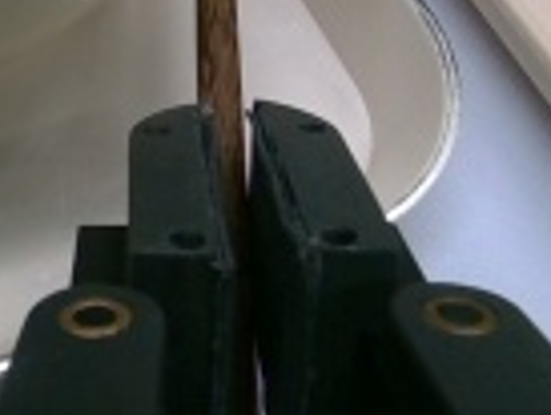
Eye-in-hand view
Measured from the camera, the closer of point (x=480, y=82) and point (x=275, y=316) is point (x=275, y=316).
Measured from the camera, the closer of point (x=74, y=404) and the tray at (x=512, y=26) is point (x=74, y=404).
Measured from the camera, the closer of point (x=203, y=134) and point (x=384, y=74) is point (x=203, y=134).
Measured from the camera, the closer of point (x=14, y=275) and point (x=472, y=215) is point (x=14, y=275).
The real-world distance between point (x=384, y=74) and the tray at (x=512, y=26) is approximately 2.6 cm.
